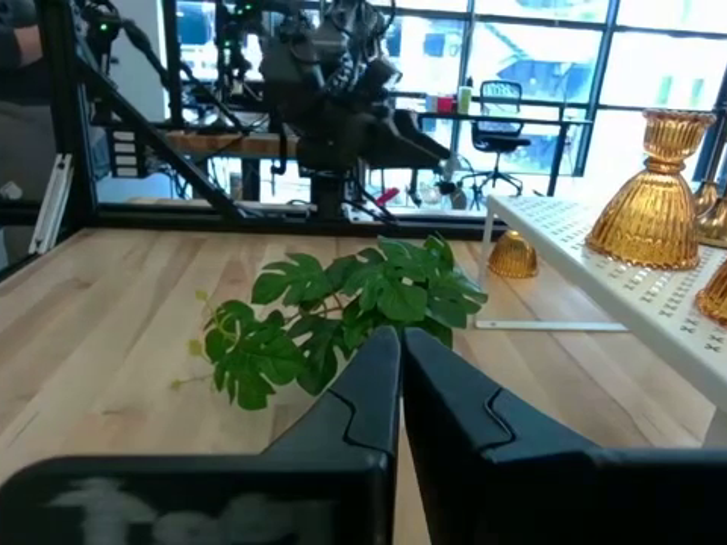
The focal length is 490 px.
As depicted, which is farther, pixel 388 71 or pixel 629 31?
pixel 629 31

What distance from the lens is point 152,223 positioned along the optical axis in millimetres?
735

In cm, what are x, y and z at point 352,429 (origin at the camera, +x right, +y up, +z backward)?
(-0.1, -2.0, -6.4)

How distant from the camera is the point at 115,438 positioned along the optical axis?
32.8cm

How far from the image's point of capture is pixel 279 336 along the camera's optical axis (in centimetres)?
29.5

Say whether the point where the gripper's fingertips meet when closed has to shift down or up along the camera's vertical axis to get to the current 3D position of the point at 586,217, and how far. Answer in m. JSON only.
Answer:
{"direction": "up", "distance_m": 0.064}

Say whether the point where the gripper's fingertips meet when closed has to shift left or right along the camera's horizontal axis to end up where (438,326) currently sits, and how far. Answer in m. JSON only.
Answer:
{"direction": "right", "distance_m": 0.033}

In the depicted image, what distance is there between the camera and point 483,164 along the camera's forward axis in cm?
345.4

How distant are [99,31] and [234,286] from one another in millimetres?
465

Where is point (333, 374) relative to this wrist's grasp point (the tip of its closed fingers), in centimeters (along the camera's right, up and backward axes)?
(-2.9, -4.4, -19.3)

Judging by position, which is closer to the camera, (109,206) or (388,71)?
(388,71)

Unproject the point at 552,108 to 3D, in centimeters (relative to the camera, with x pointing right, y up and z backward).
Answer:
(132.9, 115.9, -347.2)

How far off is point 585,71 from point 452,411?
3969 millimetres

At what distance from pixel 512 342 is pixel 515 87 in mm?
3311

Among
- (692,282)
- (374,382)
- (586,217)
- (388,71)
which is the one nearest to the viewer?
(374,382)

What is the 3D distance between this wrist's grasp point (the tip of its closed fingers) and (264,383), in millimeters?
215

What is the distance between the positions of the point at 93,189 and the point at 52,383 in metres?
0.425

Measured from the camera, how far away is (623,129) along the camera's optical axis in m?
3.588

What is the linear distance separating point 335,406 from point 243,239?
672mm

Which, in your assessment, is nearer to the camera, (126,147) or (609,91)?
(126,147)

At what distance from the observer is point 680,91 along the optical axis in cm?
355.8

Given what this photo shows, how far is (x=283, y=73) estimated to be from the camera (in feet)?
1.753

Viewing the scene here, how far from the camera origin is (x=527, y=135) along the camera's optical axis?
11.265 feet

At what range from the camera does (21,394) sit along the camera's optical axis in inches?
14.30

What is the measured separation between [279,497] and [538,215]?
401 mm

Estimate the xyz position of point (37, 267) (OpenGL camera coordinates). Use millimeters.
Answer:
(-388, 6, -583)

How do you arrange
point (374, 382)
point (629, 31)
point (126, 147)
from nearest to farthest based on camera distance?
1. point (374, 382)
2. point (126, 147)
3. point (629, 31)
